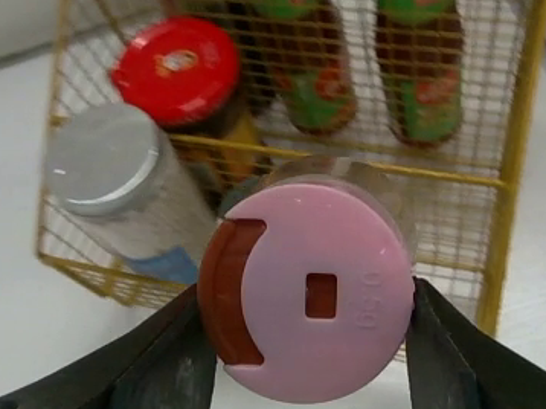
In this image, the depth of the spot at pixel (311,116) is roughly 16.1 in.
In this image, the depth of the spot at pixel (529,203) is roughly 16.6 in.
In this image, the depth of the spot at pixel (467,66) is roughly 19.1 in.
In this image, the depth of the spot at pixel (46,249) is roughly 19.6 in.
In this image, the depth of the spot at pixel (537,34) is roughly 10.1 in.
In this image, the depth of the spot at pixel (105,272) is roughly 13.7 in.
